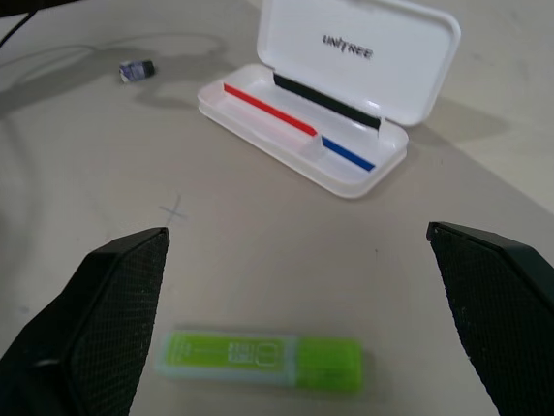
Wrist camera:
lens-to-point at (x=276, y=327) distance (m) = 0.216
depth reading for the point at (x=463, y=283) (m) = 0.086
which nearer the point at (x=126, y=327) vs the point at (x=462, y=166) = point at (x=126, y=327)
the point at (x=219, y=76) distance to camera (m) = 0.427
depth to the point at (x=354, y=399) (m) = 0.187
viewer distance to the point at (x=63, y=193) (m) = 0.307
